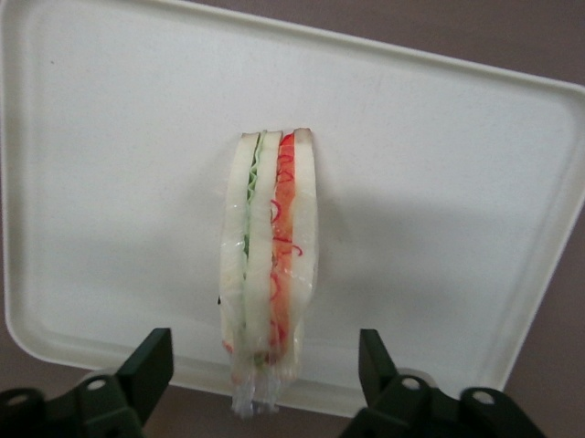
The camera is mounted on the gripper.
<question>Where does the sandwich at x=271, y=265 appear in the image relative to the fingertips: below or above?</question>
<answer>Above</answer>
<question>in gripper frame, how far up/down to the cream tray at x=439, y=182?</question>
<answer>6.7 centimetres up</answer>
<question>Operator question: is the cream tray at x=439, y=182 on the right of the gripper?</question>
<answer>Yes</answer>
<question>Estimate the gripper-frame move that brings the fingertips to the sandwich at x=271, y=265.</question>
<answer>0.1 centimetres right; 3.0 centimetres up; 1.4 centimetres forward</answer>
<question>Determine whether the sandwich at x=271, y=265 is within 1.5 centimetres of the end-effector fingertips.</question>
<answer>No</answer>
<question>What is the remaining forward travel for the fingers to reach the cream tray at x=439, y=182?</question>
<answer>8.6 centimetres</answer>
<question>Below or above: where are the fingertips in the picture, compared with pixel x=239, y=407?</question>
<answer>Above</answer>
